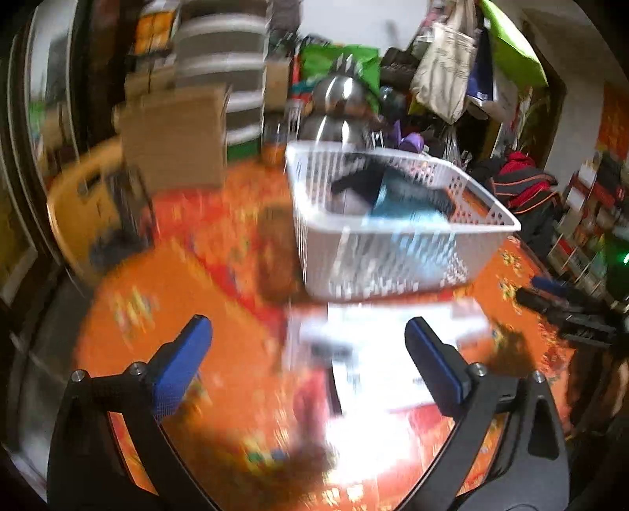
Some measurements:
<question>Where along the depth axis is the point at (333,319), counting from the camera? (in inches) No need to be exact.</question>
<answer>approximately 10 inches</answer>
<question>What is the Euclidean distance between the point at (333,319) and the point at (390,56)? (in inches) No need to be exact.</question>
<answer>approximately 60 inches</answer>
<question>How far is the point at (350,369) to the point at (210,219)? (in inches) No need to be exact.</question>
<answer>approximately 13 inches</answer>
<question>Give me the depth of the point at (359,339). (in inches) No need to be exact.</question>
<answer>approximately 9 inches</answer>
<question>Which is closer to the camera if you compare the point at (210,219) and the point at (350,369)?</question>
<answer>the point at (350,369)</answer>
